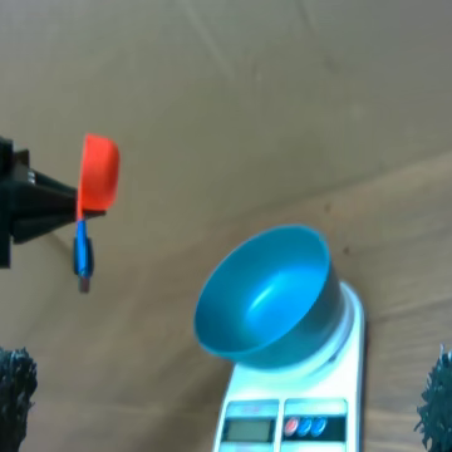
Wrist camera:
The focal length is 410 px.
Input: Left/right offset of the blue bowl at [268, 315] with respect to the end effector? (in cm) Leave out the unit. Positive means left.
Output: -4
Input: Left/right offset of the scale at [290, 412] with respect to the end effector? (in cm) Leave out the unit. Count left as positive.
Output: -5
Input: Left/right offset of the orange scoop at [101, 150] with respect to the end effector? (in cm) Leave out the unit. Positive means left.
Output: 11
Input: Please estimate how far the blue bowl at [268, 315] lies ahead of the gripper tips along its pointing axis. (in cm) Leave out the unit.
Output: 32
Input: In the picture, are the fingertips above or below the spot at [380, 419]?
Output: above
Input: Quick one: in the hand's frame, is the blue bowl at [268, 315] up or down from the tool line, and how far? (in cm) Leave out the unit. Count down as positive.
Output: 23
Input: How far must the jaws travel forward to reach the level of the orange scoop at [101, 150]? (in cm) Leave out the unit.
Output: 25
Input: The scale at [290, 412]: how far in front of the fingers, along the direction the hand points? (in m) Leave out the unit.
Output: 0.21
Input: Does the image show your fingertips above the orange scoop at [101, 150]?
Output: no
